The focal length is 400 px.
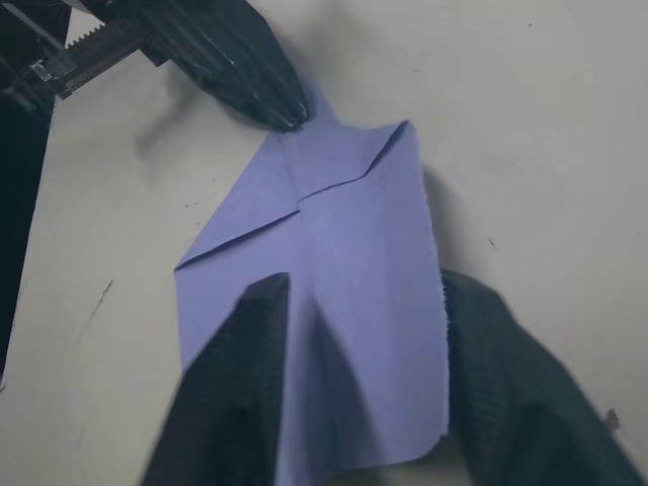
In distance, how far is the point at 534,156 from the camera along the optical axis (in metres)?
0.117

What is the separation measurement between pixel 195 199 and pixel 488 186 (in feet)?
0.366

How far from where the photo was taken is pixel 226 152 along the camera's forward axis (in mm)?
171

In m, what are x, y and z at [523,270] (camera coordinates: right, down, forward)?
(0.052, 0.008, 0.102)

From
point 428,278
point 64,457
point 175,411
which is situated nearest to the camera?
point 175,411

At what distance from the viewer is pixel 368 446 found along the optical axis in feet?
0.281

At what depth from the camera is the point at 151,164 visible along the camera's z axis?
0.612 ft

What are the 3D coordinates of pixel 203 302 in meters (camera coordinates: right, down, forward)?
(-0.040, 0.021, 0.131)

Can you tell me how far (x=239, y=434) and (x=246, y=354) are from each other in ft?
0.041

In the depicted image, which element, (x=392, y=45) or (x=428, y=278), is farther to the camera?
(x=392, y=45)

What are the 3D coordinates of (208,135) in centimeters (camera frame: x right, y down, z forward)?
(-5.3, -4.8, 18.1)

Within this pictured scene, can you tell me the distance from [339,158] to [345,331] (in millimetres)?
57

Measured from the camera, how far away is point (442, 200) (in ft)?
0.394

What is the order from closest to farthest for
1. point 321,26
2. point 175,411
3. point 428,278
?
point 175,411
point 428,278
point 321,26

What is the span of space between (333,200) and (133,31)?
0.392ft

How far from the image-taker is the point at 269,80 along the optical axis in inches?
5.92

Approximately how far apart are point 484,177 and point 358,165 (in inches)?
1.50

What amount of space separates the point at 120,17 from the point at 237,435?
0.564 feet

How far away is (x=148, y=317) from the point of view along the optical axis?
0.144m

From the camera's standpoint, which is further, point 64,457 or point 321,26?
point 321,26

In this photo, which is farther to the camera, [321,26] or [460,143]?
[321,26]

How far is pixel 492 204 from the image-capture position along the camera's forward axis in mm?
114

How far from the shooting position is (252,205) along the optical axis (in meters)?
0.139
